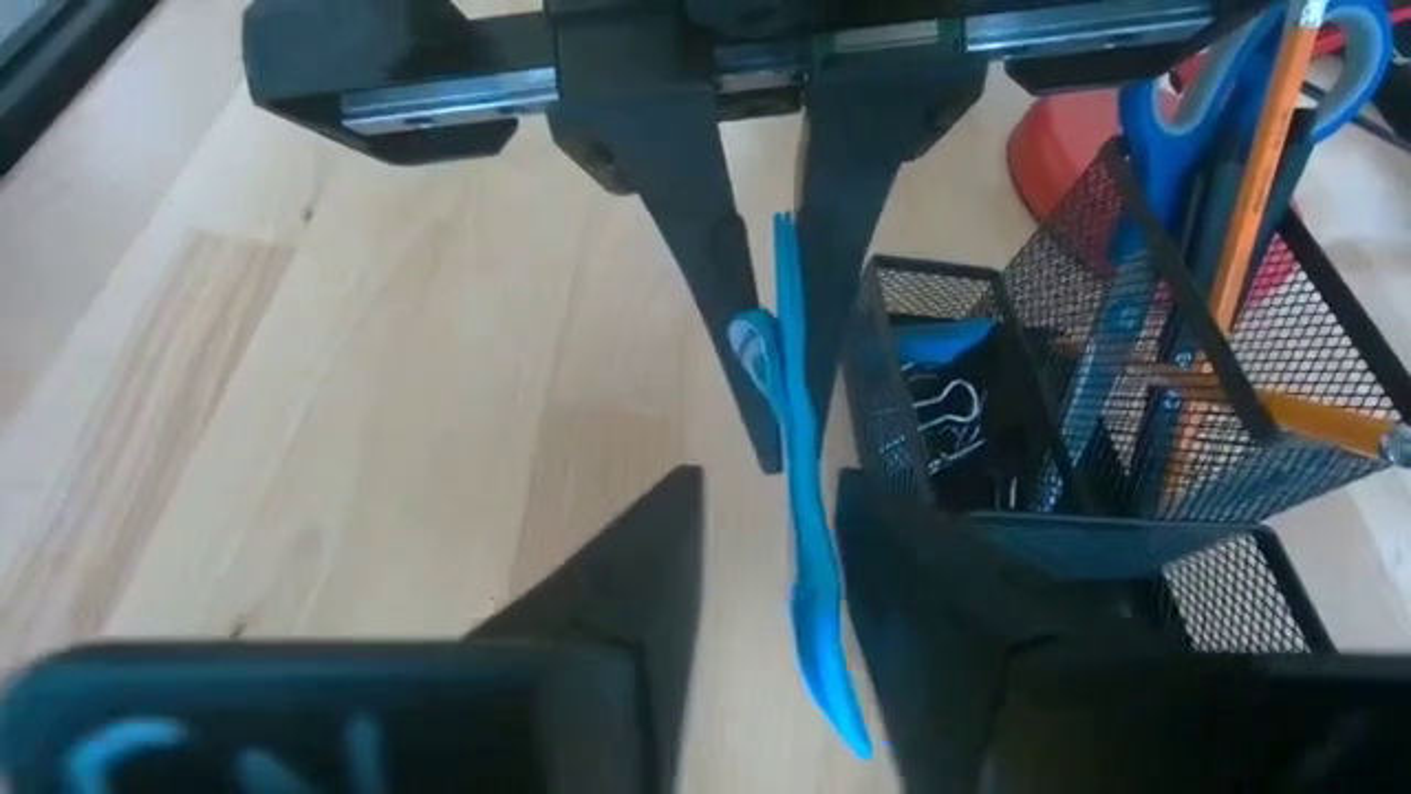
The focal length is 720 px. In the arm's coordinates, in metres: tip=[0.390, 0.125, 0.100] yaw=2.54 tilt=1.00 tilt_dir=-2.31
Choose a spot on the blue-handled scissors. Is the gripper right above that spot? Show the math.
Blue-handled scissors: pixel (1222, 102)
Where the gripper would land: (659, 696)
Gap right in the image: about 0.135 m
Gap up in the image: about 0.134 m
Image right, in the arm's axes = (cos(yaw), sin(yaw)) = (cos(2.54), sin(2.54)) = (-0.824, 0.566)
Image up, in the arm's axes = (-sin(yaw), cos(yaw)) = (-0.566, -0.824)
Move = gap right * image right + gap up * image up = 0.135 * (-0.824, 0.566) + 0.134 * (-0.566, -0.824) = (-0.187, -0.034) m
Goal = tip + move = (0.390, 0.125) + (-0.187, -0.034) = (0.203, 0.091) m
Length of the move = sqrt((-0.187)^2 + (-0.034)^2) = 0.190 m
Lined up (within 0.02 m)? 0.190 >= 0.02, so no
